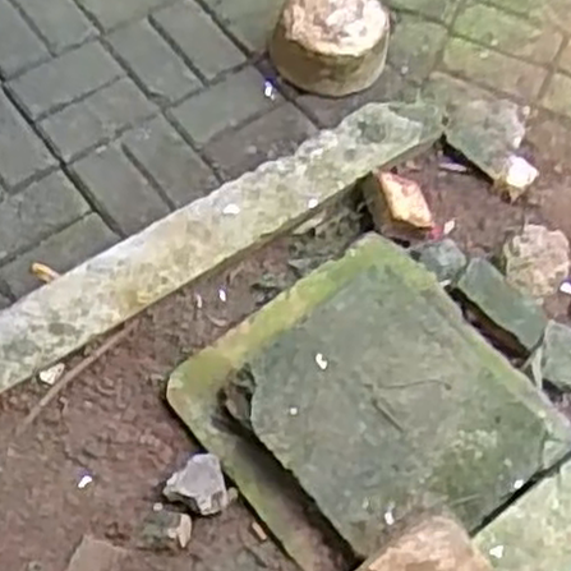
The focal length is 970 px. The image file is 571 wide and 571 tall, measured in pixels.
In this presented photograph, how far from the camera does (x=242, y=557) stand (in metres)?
1.388

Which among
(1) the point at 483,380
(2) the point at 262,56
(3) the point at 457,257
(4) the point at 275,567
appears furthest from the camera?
(2) the point at 262,56

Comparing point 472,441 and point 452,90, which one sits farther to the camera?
point 452,90

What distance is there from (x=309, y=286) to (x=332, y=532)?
16.28 inches

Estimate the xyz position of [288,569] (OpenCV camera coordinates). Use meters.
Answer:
(0.004, 0.411, 1.384)

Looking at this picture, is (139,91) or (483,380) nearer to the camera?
(483,380)

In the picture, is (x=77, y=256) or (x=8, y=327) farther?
(x=77, y=256)

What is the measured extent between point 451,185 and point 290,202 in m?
0.318

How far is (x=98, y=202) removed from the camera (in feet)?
5.577

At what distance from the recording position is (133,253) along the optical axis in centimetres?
155.8

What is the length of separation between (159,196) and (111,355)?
35.7 cm

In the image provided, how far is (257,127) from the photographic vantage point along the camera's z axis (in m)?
1.845

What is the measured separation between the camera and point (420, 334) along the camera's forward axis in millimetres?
1546

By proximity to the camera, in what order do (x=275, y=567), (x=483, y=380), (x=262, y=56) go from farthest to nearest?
1. (x=262, y=56)
2. (x=483, y=380)
3. (x=275, y=567)

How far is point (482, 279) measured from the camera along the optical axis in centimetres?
166.4

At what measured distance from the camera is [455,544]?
1.307m

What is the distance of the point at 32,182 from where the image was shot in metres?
1.676

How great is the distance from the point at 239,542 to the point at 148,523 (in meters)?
0.136

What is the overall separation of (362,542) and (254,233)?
1.805 ft

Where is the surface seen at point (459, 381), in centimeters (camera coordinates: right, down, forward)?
(26.5, 14.8, 150.6)

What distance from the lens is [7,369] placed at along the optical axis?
143.4cm

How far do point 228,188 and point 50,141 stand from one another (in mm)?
331

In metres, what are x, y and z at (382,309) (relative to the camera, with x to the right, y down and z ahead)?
(0.152, 0.039, 1.545)
